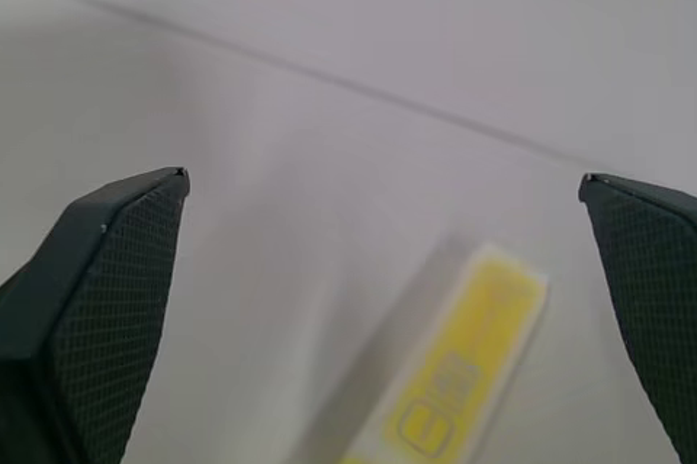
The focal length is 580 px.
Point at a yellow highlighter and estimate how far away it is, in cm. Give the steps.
Position in the image: (463, 390)
Opposite edges: (399, 370), (487, 427)
Apparent size = √((487 - 399)² + (427 - 370)²) = 105 px
Physical size ≈ 2.5 cm
Distance from the camera = focal length × physical size / apparent size = 580 × 2.5 / 105 = 13.8 cm
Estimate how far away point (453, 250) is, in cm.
18.1
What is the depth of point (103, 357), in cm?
6.6
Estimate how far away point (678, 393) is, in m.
0.072
